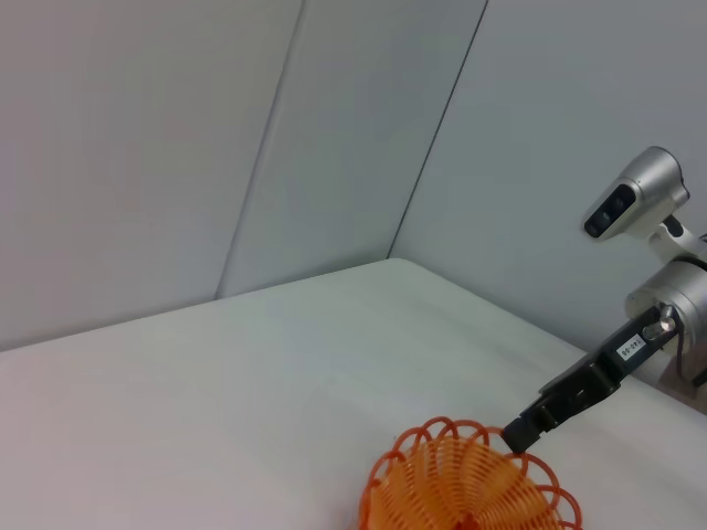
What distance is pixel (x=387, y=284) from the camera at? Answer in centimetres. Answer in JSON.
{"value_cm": 80.5}
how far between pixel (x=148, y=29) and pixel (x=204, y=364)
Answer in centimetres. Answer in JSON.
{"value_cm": 23.9}
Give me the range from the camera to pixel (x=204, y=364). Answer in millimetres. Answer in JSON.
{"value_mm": 508}
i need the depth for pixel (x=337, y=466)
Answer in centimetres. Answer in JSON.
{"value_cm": 44.8}
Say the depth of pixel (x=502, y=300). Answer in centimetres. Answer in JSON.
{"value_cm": 90.4}
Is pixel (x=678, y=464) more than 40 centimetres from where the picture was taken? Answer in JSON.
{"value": true}
